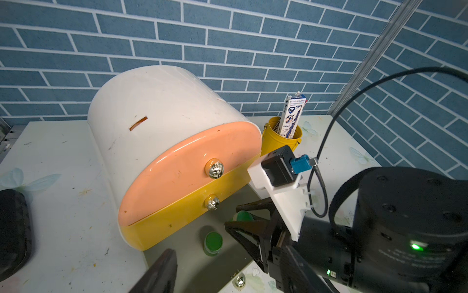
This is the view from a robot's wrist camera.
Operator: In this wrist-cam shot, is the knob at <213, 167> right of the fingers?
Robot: No.
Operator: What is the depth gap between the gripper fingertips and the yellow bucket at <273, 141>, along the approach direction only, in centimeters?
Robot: ~35.8 centimeters.
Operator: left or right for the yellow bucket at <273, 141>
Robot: Right.
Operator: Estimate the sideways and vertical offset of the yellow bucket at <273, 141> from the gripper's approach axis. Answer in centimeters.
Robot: Right 12.5 centimeters / down 8.0 centimeters.
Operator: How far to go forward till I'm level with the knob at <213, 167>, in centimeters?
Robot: ~10.7 centimeters.
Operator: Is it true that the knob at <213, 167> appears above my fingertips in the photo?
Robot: Yes.
